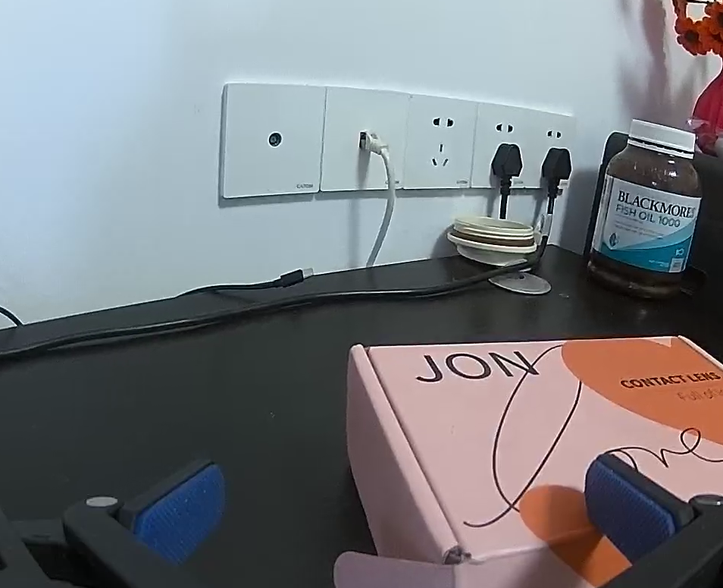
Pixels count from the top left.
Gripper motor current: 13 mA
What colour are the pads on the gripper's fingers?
Dark blue.
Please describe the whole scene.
A dark desk stands against a white wall with a row of sockets, some with plugs or cables in them. On the desk are a pink box with orange shapes, a bottle of fish oil, a small stack of round pale items and some black cables. Part of a red vase with orange flowers shows at the upper right, and two gripper fingers reach in from the bottom.
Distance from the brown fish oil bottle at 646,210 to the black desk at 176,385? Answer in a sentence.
I'd say 41.8 cm.
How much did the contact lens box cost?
The photo doesn't show a price for the box, so I can't tell.
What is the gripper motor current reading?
The gripper motor current reads 13 mA.
